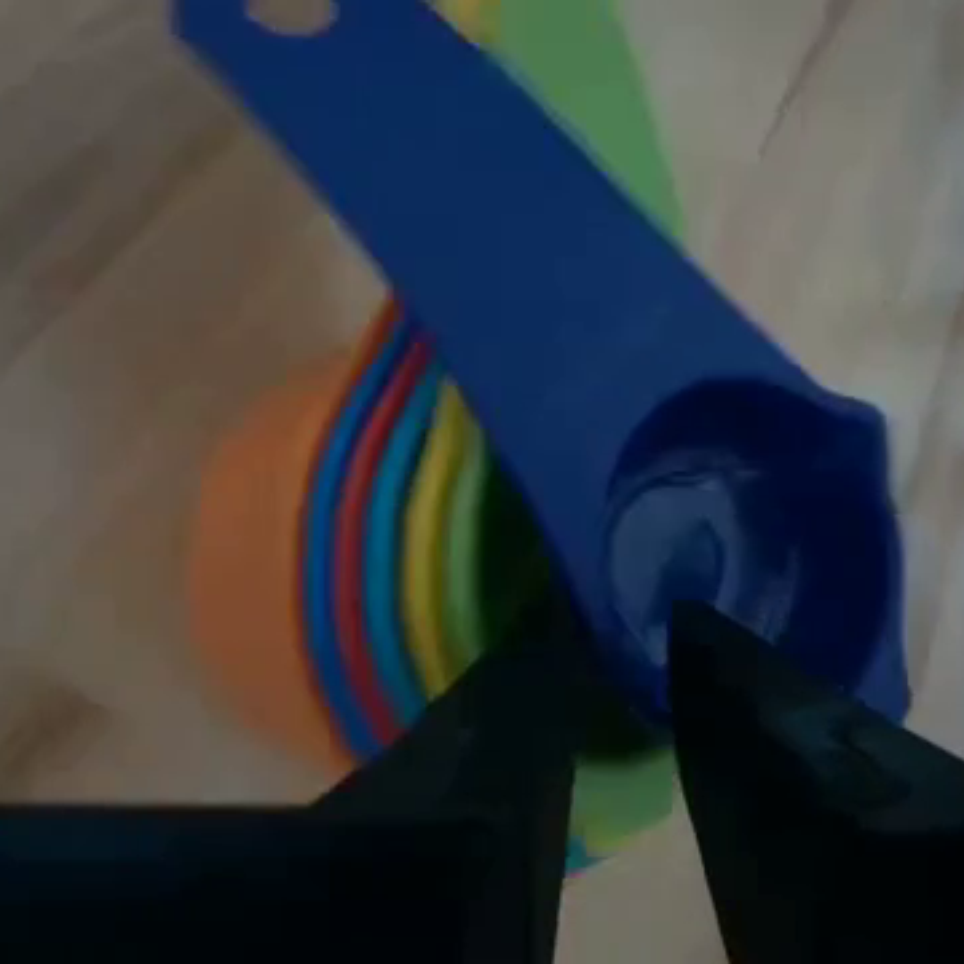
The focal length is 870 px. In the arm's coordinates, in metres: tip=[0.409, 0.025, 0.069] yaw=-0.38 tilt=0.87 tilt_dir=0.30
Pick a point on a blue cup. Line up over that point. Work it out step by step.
Blue cup: at (745, 536)
Going straight down, the gripper lands at: (336, 634)
Error right in the image: about 0.017 m
Error up in the image: about 0.014 m
Image right, in the arm's axes = (cos(yaw), sin(yaw)) = (cos(-0.38), sin(-0.38)) = (0.929, -0.371)
Image up, in the arm's axes = (-sin(yaw), cos(yaw)) = (0.371, 0.929)
Move = error right * image right + error up * image up = 0.017 * (0.929, -0.371) + 0.014 * (0.371, 0.929) = (0.021, 0.007) m
Target = tip + move = (0.409, 0.025) + (0.021, 0.007) = (0.430, 0.032) m
Distance to move = sqrt(0.021^2 + 0.007^2) = 0.022 m
Lined up before moving (within 0.02 m)? 0.022 >= 0.02, so no
